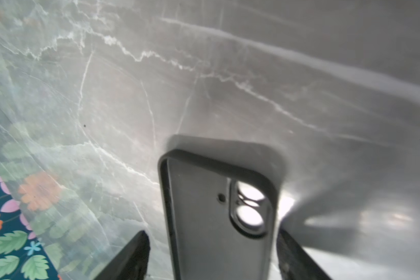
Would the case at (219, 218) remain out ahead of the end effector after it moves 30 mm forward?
No

